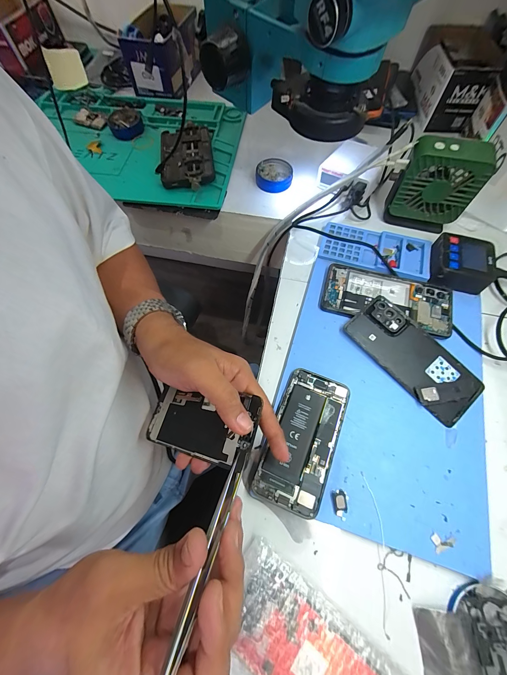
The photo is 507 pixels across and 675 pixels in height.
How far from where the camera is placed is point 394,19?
0.235 m

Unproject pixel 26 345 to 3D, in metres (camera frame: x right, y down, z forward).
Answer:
(-0.151, 0.005, 0.183)

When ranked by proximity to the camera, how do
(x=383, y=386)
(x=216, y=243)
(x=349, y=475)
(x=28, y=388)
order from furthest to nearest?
1. (x=216, y=243)
2. (x=383, y=386)
3. (x=349, y=475)
4. (x=28, y=388)

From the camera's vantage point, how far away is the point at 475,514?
0.262 meters

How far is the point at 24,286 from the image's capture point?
183mm

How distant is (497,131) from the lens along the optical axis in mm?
438

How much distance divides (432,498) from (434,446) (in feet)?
0.163

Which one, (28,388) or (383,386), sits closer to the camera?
(28,388)

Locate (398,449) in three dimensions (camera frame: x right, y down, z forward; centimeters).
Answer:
(15.0, 11.7, 28.6)

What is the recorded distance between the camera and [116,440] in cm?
29.5

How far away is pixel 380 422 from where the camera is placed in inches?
11.75

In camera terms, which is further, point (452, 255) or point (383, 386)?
point (452, 255)

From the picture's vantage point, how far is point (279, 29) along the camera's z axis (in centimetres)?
29.2

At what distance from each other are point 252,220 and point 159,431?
1.111 ft

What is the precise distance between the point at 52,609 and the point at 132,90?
823mm

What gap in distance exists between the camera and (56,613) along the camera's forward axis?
0.153m

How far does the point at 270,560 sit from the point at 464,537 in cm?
18.0

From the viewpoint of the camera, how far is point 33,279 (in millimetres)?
189

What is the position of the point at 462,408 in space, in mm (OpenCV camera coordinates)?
(228, 78, 301)

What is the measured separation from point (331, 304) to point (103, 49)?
2.847ft

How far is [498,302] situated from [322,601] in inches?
15.79

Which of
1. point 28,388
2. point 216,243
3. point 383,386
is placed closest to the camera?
point 28,388

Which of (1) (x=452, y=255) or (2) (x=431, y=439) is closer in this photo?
(2) (x=431, y=439)
